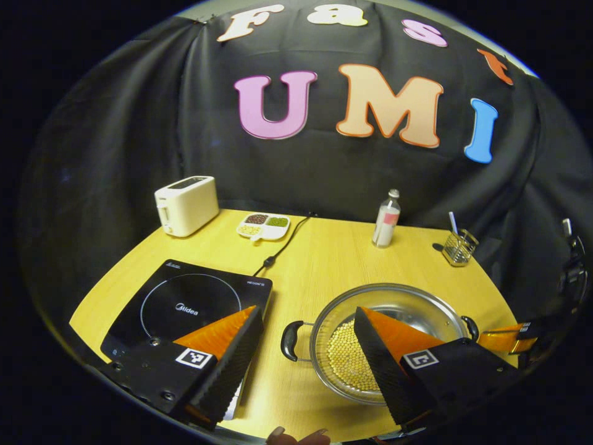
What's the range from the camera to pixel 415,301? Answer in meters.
0.285

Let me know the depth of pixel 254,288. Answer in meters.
0.335

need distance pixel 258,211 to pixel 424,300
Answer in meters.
0.675

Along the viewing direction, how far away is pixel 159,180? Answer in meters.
0.697

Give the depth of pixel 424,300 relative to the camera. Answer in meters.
0.275

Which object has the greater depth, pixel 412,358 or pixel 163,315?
pixel 163,315

